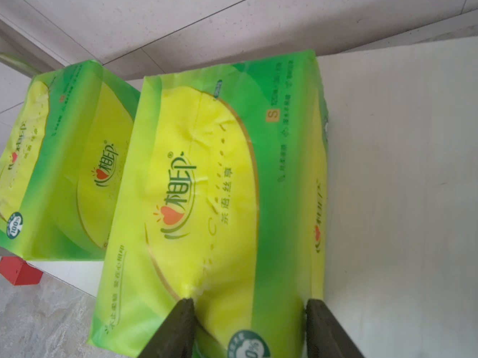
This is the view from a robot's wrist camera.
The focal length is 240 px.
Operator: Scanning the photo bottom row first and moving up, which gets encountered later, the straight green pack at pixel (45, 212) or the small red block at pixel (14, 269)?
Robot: the straight green pack
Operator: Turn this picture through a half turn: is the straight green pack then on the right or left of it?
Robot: right
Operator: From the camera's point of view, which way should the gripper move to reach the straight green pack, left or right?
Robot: left
